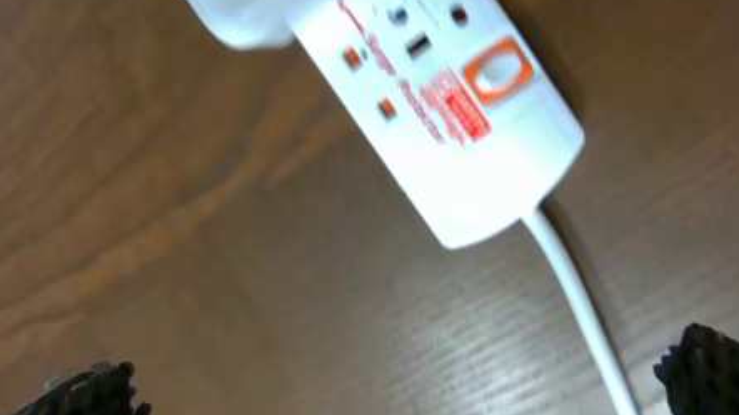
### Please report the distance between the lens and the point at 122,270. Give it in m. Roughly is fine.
0.29 metres

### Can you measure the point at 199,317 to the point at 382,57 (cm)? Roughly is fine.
17 centimetres

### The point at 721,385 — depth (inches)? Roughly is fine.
3 inches

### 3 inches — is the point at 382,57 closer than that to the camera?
no

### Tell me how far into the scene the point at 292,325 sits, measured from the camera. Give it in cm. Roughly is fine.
27 centimetres

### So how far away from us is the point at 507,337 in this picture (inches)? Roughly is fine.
9 inches

